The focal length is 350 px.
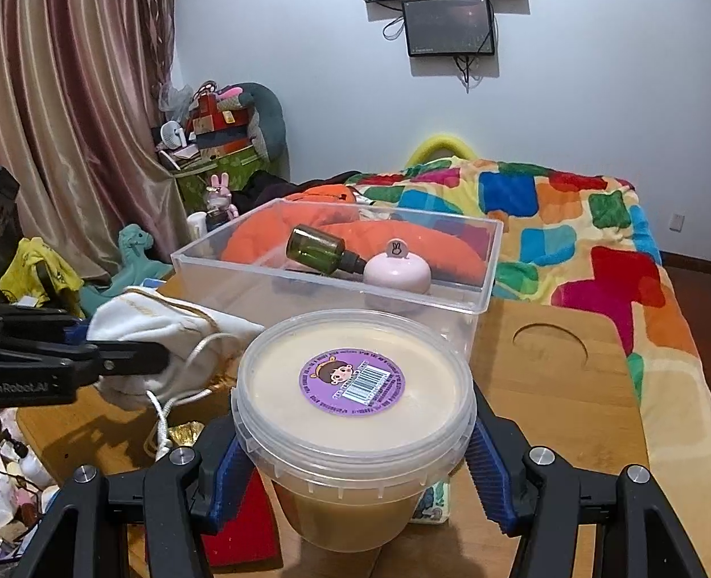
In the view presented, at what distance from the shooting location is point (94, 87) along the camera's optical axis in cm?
124.5

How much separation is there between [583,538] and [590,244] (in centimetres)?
59.2

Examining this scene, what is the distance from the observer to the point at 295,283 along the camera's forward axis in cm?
23.5

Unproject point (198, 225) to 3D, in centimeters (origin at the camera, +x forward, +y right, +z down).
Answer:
(113.3, -54.9, -22.3)

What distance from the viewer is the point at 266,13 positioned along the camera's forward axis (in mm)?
1467

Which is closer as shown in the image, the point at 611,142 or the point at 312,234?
the point at 312,234

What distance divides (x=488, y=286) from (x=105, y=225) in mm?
2027

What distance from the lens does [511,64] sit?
1237 mm

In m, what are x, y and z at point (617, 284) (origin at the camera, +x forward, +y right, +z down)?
(0.472, 0.439, -0.011)

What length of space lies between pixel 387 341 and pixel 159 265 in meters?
1.995

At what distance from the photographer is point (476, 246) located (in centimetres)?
32.3

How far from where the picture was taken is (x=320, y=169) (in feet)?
6.335

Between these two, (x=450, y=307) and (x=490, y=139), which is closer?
(x=450, y=307)

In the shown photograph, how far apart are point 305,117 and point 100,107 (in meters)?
1.170

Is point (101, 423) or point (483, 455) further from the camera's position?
point (101, 423)

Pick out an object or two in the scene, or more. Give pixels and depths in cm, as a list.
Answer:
- pouch [160, 337]: 16.8 cm
- colourful quilt [563, 228]: 63.5 cm

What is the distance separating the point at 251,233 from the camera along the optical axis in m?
0.368

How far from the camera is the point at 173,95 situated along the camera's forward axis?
172.7 cm
